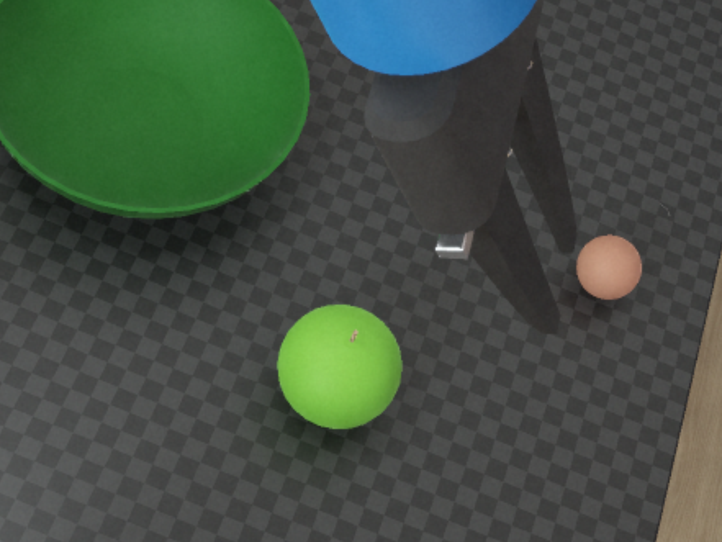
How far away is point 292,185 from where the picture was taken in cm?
92.7

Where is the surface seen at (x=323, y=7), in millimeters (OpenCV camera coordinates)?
(-10, -72, 406)

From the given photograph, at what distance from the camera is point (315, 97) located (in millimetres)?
965

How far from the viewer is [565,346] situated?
35.92 inches

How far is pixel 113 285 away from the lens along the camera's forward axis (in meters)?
0.866

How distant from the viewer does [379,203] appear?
0.935m

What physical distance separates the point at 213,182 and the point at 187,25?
0.116 metres

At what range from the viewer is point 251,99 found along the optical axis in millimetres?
933

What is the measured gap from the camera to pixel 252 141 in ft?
3.005

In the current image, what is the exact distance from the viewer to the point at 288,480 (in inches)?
32.66

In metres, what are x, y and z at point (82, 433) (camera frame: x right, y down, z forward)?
(-0.152, 0.089, 0.817)

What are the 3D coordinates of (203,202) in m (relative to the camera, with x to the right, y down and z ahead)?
(-0.089, -0.039, 0.843)

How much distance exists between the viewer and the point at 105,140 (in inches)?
35.80
